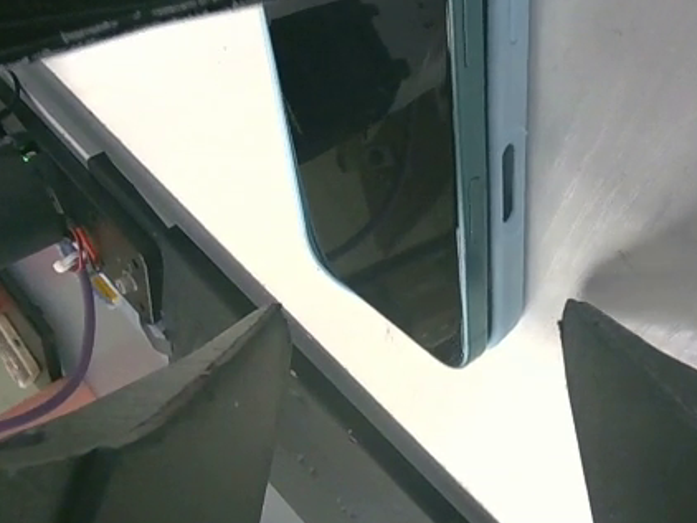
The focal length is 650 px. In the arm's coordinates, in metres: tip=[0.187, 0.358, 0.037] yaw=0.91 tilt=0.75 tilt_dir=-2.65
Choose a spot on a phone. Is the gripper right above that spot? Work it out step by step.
Phone: pixel (405, 141)
Going straight down, the gripper lands at: (454, 293)
Gap right in the picture ≈ -0.015 m
Gap up in the picture ≈ 0.037 m
Picture right, in the arm's axes = (cos(yaw), sin(yaw)) = (cos(0.91), sin(0.91)) = (0.614, 0.790)
Picture up, in the arm's axes = (-sin(yaw), cos(yaw)) = (-0.790, 0.614)
Move = gap right * picture right + gap up * picture up = -0.015 * (0.614, 0.790) + 0.037 * (-0.790, 0.614) = (-0.038, 0.011) m
Target = tip + move = (0.187, 0.358) + (-0.038, 0.011) = (0.149, 0.369) m
Length of the move = sqrt((-0.038)^2 + 0.011^2) = 0.040 m
Lined up (within 0.02 m)? 0.040 >= 0.02, so no
